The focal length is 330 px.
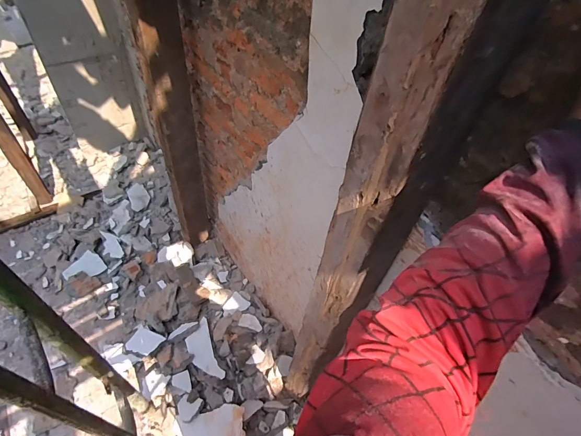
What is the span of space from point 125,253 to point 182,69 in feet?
3.134

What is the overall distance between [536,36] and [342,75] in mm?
256

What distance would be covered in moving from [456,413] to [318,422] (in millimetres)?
92

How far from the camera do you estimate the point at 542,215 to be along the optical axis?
258 mm

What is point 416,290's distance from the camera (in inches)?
10.76

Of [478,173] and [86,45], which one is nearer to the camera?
[478,173]

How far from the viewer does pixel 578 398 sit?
47.9cm

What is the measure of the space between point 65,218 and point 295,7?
161.6cm

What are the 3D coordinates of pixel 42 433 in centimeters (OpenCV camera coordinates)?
(-86.2, 74.8, 108.6)

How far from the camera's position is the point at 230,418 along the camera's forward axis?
1.139 meters

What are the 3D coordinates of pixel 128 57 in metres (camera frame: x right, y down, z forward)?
(-0.836, -0.825, 1.649)

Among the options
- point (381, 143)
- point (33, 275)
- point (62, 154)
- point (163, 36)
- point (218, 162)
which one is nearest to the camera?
point (381, 143)

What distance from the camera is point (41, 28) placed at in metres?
1.377

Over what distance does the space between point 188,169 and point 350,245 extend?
90.7cm

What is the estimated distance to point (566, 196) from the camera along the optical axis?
26.2 centimetres

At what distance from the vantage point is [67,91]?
159.7cm

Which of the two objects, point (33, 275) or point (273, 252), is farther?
point (33, 275)

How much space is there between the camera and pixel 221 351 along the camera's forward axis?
126.0cm

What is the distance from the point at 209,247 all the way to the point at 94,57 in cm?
110.2

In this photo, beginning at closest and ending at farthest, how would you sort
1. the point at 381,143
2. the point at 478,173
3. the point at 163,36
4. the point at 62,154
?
the point at 381,143, the point at 478,173, the point at 163,36, the point at 62,154

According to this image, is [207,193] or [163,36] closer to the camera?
[163,36]

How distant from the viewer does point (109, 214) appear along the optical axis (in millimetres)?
1671

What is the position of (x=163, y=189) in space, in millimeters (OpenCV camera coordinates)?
(-700, -155, 1768)
